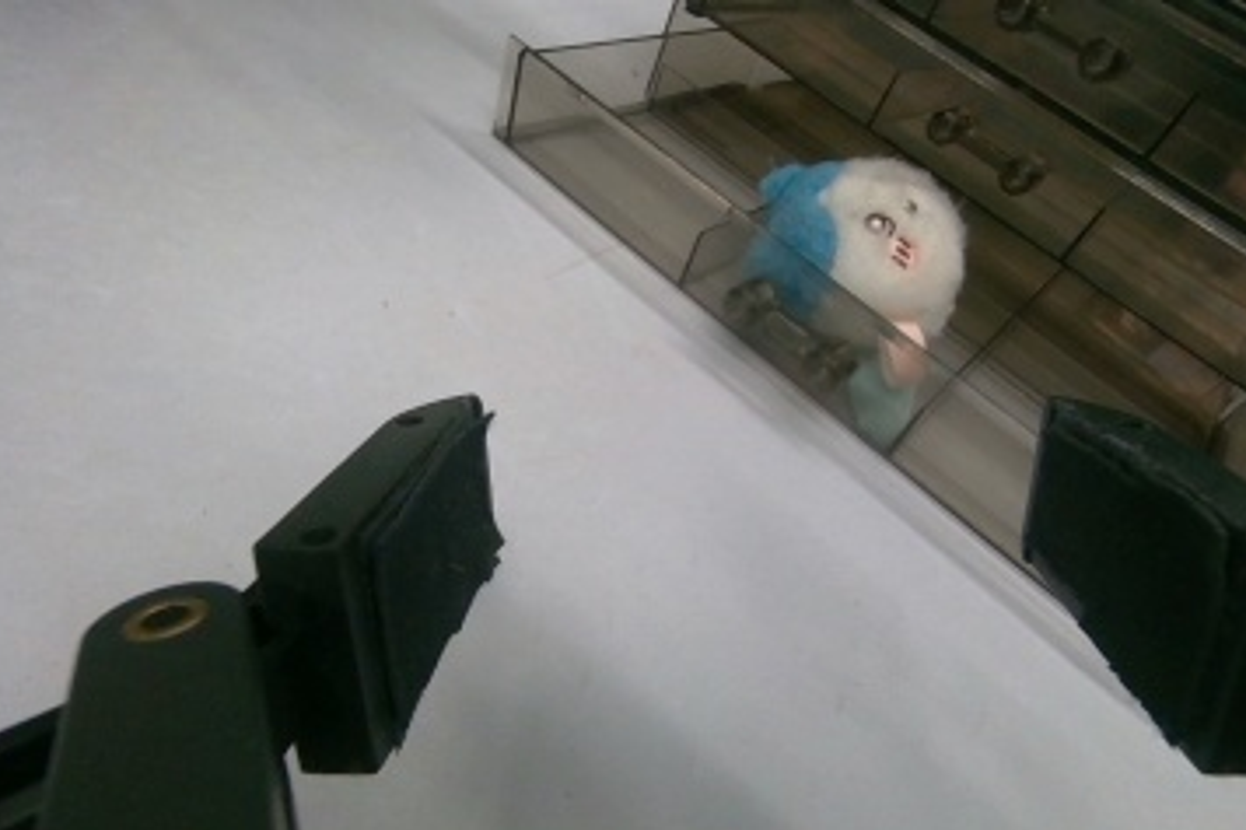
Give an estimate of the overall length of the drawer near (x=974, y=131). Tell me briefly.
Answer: Roughly 6.6 centimetres.
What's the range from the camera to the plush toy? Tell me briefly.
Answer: 19.1 centimetres or so.
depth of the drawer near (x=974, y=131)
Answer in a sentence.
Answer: It's 21.8 centimetres away.
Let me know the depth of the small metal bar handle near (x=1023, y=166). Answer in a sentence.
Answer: It's 21.4 centimetres away.
